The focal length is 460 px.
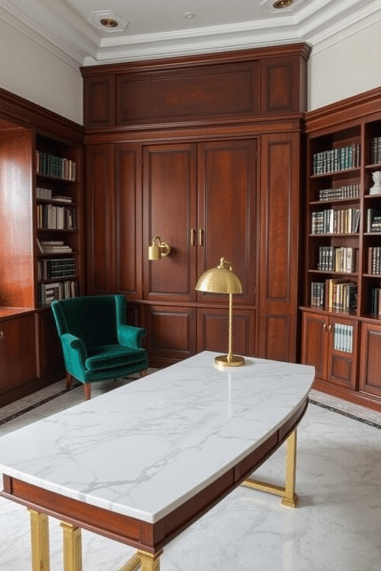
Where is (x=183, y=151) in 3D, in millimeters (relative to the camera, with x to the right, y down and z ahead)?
(-75, -1342, 4570)

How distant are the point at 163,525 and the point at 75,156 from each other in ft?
13.9

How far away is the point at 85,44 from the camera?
4383 millimetres

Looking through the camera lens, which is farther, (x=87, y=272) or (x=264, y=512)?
(x=87, y=272)

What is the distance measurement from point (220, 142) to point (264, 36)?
1004 mm

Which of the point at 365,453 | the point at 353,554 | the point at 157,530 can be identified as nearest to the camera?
the point at 157,530

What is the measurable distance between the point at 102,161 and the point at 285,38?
6.95ft

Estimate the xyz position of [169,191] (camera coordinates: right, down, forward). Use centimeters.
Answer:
(-22, -96, 465)

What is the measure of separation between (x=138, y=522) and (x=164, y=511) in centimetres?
8

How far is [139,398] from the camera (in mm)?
1956

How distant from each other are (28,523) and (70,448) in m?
1.10

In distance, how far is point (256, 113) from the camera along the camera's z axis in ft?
14.1

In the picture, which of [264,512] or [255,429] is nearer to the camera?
[255,429]

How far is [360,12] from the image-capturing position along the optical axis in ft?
12.2

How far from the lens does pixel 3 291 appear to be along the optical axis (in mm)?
4219

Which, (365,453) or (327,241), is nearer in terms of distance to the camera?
(365,453)

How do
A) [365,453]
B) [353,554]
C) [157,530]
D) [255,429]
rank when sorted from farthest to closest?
[365,453], [353,554], [255,429], [157,530]

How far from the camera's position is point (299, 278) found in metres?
4.32

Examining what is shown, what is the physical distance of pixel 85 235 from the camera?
4.88m

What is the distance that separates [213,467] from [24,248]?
3281 mm

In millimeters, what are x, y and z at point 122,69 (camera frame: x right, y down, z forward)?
(-685, -2186, 4617)

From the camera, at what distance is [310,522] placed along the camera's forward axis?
2.20m

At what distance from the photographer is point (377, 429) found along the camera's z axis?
3.32 metres
